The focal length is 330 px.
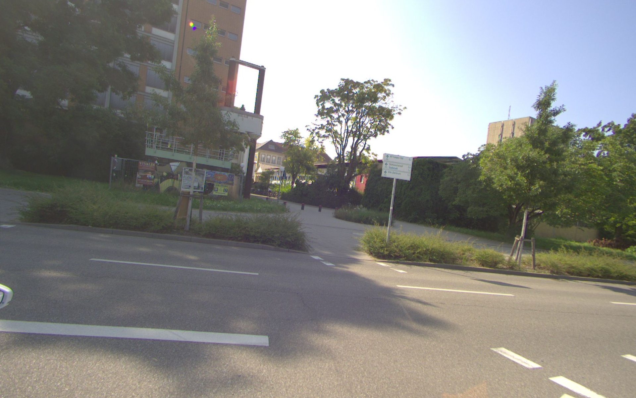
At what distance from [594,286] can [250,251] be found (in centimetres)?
1150

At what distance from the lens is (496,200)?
20.4 meters

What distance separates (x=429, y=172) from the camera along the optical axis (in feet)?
98.4

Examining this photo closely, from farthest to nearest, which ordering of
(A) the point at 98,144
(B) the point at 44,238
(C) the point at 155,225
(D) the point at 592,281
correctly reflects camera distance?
(A) the point at 98,144 → (D) the point at 592,281 → (C) the point at 155,225 → (B) the point at 44,238

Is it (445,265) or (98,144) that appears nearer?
(445,265)

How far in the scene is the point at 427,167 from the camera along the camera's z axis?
30238 mm

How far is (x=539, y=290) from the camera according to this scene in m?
8.93

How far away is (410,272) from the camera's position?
29.8 ft

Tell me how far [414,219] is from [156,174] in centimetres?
2153

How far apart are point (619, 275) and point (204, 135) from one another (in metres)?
16.6

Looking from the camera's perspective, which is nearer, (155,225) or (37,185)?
(155,225)

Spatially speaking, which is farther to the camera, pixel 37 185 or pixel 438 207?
pixel 438 207

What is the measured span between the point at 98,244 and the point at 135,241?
97 centimetres

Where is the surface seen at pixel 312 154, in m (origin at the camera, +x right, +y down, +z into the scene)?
(-1.10, -8.01, 50.55)

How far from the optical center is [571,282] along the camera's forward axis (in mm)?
11127

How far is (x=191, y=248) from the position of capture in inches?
320

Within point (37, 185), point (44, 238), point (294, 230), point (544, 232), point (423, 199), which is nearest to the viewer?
point (44, 238)

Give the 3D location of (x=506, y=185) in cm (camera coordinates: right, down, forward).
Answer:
(708, -80, 1236)

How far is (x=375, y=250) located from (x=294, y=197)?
3617 centimetres

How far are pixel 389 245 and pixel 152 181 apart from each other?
44.9 feet

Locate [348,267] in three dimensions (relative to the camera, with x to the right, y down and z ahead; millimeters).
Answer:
(758, 1465, 8355)

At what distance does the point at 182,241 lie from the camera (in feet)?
29.4

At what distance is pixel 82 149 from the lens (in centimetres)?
2345
